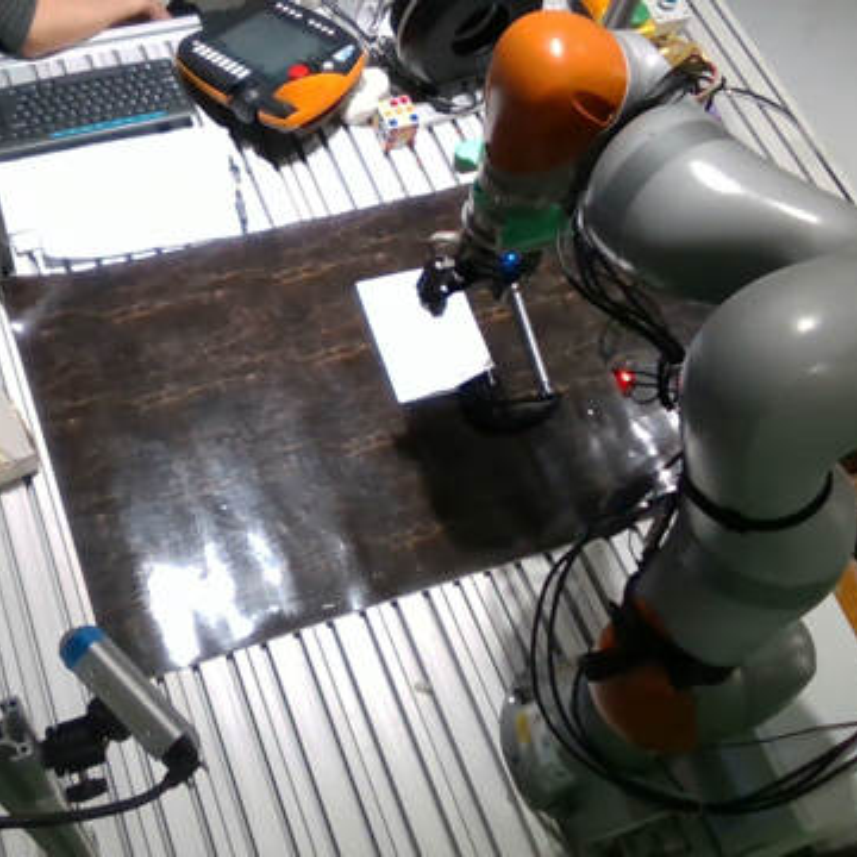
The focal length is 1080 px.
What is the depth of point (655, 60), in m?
0.998
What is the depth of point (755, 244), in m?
0.811
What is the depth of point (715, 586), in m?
0.873
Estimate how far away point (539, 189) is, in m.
1.070
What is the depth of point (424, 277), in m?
1.263
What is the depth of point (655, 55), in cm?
100.0
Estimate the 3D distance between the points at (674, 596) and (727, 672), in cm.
7.6
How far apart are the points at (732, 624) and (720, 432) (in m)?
0.221
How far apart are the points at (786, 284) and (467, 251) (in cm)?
51.7
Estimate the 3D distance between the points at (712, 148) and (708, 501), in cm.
27.2
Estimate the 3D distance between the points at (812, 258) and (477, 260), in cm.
47.4
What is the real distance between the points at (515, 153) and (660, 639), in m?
0.465
